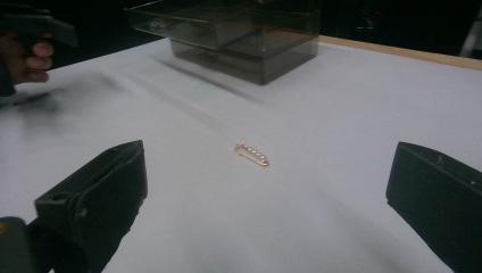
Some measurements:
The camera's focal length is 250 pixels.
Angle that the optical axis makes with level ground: 37°
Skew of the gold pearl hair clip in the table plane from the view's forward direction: 42°
